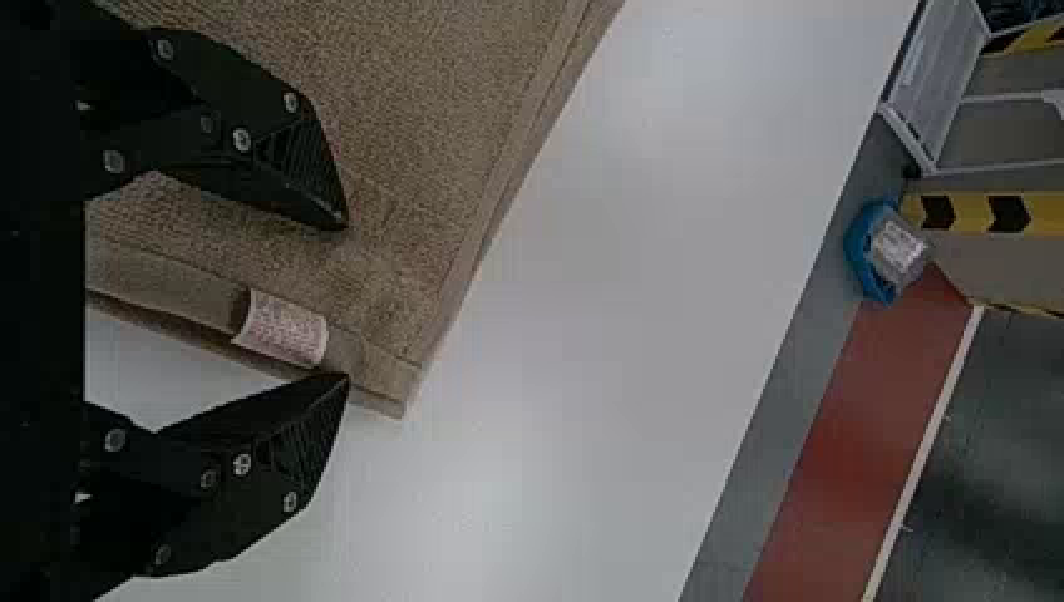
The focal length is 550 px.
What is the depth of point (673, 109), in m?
0.269
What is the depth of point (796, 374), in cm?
175.8
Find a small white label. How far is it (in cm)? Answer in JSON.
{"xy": [282, 332], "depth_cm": 17.5}
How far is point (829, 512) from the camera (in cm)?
198.5
